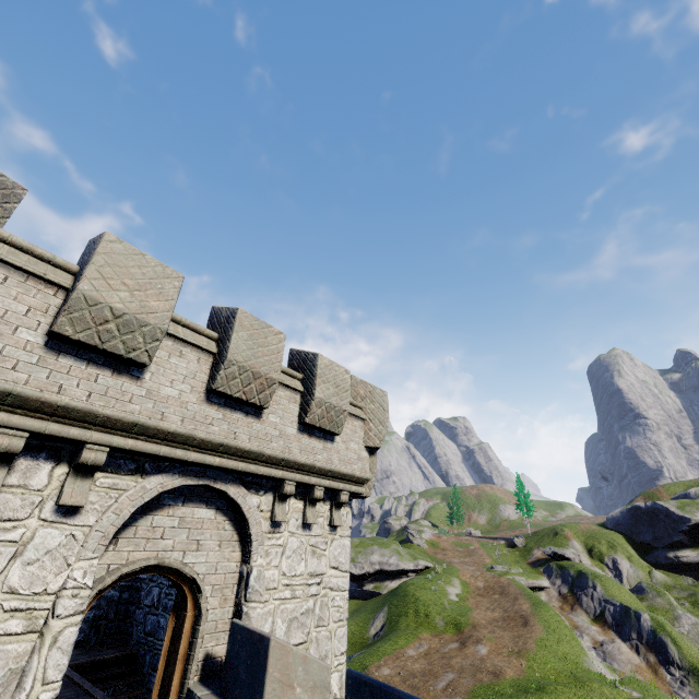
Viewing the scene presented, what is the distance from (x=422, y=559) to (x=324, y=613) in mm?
49587

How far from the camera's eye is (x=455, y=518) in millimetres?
71500

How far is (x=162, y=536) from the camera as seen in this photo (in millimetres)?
6320

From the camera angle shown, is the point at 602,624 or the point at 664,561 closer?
the point at 602,624

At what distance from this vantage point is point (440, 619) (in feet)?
117

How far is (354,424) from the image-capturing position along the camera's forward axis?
10281mm

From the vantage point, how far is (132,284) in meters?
5.67

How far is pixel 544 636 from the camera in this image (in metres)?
31.1

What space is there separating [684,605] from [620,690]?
30.6m

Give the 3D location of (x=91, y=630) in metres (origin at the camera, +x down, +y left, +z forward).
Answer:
(8.77, 8.05, 10.90)

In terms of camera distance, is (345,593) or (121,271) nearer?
(121,271)

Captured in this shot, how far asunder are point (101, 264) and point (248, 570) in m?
6.25

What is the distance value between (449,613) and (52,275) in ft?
146

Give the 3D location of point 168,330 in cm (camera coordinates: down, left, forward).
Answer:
(-35, 332, 641)

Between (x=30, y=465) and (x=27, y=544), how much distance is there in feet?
3.34

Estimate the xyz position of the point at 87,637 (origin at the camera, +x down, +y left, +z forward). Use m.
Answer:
(8.77, 7.98, 10.66)

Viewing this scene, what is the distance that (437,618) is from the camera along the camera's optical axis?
1405 inches

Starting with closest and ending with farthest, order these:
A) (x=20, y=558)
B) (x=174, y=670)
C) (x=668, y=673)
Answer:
(x=20, y=558)
(x=174, y=670)
(x=668, y=673)

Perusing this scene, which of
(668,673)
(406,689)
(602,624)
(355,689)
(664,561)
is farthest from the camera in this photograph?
(664,561)

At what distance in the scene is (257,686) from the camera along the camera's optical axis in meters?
5.07

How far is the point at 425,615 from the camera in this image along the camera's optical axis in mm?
36344

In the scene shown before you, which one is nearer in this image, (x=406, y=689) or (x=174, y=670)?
(x=174, y=670)

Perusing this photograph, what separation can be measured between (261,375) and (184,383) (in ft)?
4.93
